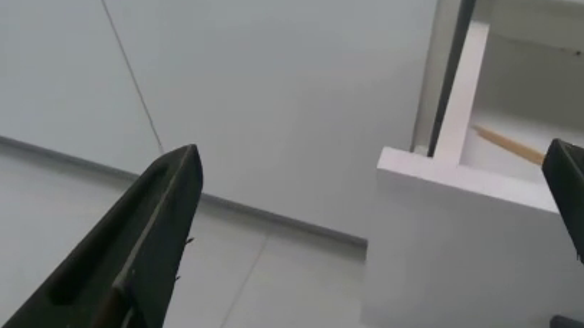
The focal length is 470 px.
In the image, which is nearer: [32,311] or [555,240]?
[32,311]

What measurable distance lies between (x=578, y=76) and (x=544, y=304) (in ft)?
1.276

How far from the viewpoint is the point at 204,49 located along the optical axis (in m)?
0.576

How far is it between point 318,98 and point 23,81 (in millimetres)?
495

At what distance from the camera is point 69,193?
984mm

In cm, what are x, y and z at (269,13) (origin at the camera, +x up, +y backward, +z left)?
(15.8, -50.3, 2.3)

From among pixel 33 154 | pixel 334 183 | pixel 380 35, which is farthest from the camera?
pixel 33 154

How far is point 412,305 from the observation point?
35.4cm

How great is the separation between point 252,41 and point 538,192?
0.375 meters

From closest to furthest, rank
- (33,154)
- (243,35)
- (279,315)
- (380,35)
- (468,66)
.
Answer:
(468,66) → (380,35) → (243,35) → (279,315) → (33,154)

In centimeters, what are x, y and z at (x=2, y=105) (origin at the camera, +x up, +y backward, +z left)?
(9.9, -85.5, 49.4)

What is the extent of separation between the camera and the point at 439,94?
49.8 centimetres

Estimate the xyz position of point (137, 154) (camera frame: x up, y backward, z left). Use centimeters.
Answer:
(1.5, -80.7, 25.4)

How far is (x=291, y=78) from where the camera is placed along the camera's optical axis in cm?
55.8

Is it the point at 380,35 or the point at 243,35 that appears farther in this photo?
the point at 243,35

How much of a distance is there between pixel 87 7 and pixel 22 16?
0.122 meters

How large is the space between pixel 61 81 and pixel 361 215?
0.490 metres

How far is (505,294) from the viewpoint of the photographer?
302 millimetres

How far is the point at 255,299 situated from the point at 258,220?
15.8 centimetres

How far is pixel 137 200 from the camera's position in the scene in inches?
4.10

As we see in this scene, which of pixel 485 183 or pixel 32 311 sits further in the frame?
pixel 485 183

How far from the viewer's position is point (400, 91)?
50.9 cm

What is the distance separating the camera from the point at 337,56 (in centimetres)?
51.0
